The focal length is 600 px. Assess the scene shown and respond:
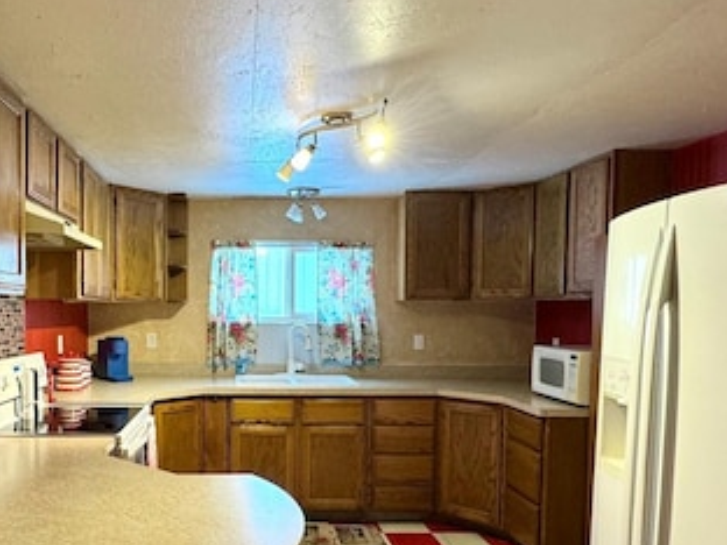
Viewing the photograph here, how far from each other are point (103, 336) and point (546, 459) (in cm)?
281

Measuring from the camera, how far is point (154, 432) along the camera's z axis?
296 centimetres

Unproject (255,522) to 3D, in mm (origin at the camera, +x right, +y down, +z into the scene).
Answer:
(-240, 546, 1240)

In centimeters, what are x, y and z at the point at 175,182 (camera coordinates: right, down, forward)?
(-115, -53, 353)

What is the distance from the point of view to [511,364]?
438cm

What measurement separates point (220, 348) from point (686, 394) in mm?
2896

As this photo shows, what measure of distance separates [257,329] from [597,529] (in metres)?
2.53

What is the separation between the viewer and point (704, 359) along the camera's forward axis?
181 cm

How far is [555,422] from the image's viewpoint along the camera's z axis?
316 cm

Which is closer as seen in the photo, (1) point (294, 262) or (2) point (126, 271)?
(2) point (126, 271)

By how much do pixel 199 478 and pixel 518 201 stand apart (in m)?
2.90

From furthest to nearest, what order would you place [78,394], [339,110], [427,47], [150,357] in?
[150,357] > [78,394] > [339,110] > [427,47]

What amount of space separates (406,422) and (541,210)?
1.44 m

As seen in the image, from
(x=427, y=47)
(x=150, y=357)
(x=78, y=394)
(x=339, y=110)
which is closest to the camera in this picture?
(x=427, y=47)

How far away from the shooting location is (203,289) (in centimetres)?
409

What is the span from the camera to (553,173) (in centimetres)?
369

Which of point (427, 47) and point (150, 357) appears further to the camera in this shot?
point (150, 357)

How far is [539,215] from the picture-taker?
382 cm

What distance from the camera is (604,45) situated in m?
1.95

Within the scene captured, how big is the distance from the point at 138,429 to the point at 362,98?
1.59m

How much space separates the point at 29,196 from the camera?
205 centimetres

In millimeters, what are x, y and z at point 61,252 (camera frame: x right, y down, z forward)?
(-1551, -106, 2854)
